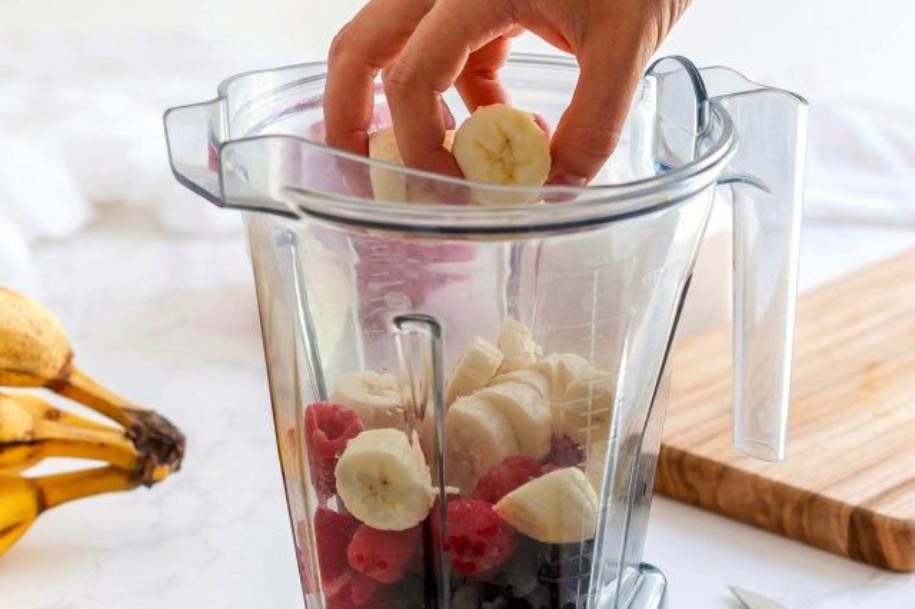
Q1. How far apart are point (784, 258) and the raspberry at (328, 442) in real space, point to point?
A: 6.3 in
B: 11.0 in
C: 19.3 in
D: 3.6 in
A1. A

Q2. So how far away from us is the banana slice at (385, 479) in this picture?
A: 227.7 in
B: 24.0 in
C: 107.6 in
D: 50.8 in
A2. B

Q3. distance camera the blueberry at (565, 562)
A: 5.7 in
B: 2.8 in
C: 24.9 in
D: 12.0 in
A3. C

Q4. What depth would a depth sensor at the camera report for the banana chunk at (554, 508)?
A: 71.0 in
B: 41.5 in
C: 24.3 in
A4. C

